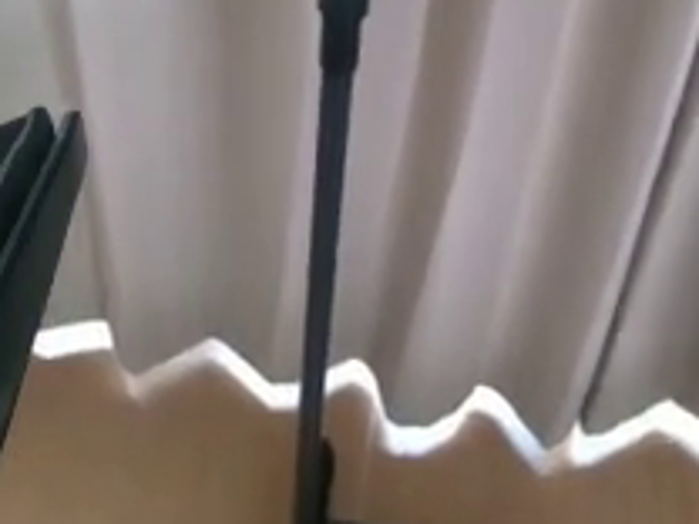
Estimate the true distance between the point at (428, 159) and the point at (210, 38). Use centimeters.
roughly 25.5cm
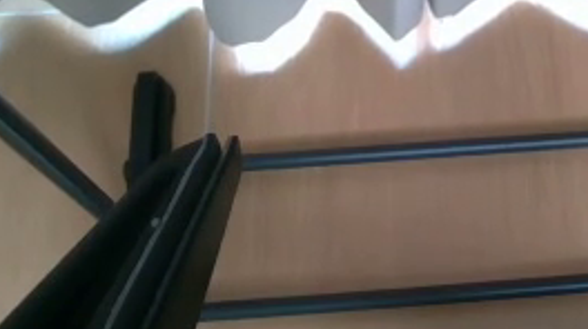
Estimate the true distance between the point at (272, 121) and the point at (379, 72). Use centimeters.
roughly 13.9cm
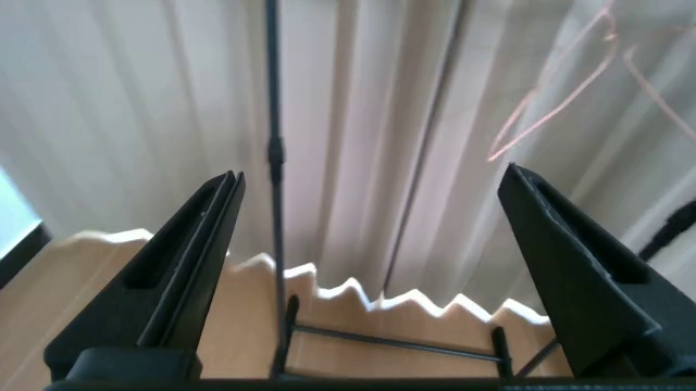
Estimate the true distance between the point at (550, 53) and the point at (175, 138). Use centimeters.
roughly 96.6cm
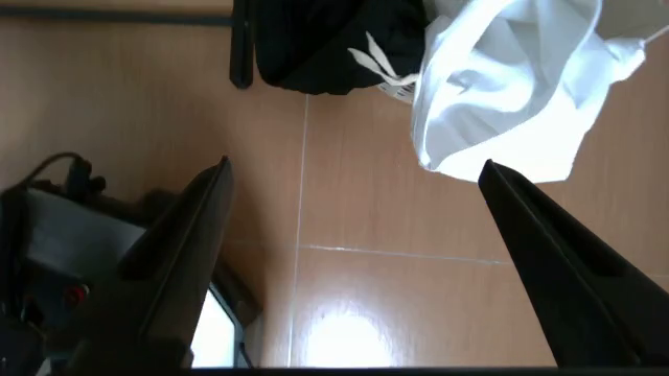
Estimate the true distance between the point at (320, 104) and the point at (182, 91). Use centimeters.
roughly 28.4cm
